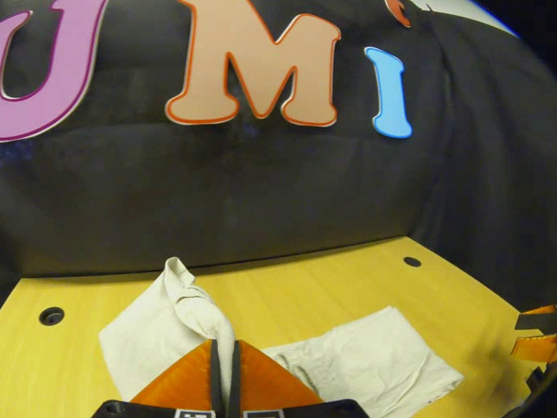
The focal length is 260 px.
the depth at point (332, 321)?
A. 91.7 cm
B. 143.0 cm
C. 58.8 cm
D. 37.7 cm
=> D. 37.7 cm
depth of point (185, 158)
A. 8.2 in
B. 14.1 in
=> B. 14.1 in
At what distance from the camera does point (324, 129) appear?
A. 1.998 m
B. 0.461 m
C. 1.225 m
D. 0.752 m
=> B. 0.461 m
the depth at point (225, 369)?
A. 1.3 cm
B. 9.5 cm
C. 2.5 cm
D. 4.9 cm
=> B. 9.5 cm
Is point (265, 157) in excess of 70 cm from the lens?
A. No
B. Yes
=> A. No
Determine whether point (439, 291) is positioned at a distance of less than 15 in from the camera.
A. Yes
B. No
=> B. No
